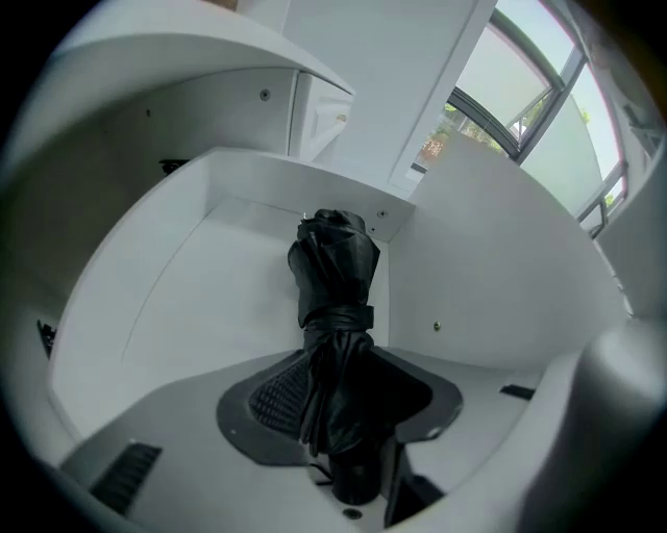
[request] What's the distance from my viewpoint to the strapped umbrella located at (335, 303)? Tell me briefly.
[reply] Roughly 10.7 cm.
[request] So how far away from us is the spot at pixel (331, 305) in this picture? Tell me briefly.
[reply] 10.7 cm, roughly.
